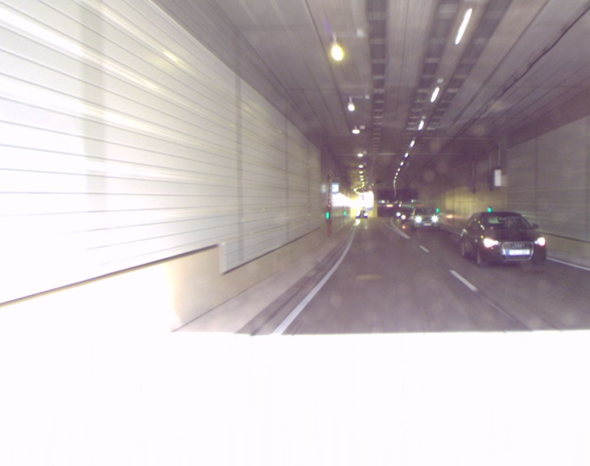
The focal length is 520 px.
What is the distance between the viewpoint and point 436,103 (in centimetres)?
1600

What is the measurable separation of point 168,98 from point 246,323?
340 centimetres

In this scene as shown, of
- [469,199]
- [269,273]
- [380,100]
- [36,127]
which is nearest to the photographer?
[36,127]

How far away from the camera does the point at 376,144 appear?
25.8 m

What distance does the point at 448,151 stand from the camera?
96.1 ft

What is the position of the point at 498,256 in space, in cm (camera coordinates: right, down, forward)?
(525, 61, 1263)

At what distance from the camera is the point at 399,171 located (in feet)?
154

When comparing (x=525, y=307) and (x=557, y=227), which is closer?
(x=525, y=307)

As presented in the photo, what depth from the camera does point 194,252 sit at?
7858mm

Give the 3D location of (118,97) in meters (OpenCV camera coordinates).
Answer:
(-1.76, -1.41, 5.72)

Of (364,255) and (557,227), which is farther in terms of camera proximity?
(364,255)

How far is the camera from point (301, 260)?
56.3 feet

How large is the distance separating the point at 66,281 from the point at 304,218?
530 inches

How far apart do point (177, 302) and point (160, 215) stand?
1278 mm

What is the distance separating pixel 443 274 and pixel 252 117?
6.00m

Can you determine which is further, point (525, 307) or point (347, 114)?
point (347, 114)

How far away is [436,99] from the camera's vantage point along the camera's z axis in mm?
15025

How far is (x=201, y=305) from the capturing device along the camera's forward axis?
814cm

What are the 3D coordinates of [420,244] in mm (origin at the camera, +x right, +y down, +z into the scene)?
(5804, 526, 22898)

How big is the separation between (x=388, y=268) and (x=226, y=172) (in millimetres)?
6731

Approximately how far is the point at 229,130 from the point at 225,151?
1.59 feet

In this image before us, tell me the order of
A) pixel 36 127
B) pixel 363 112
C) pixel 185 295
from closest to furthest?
pixel 36 127, pixel 185 295, pixel 363 112

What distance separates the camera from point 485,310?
799 cm
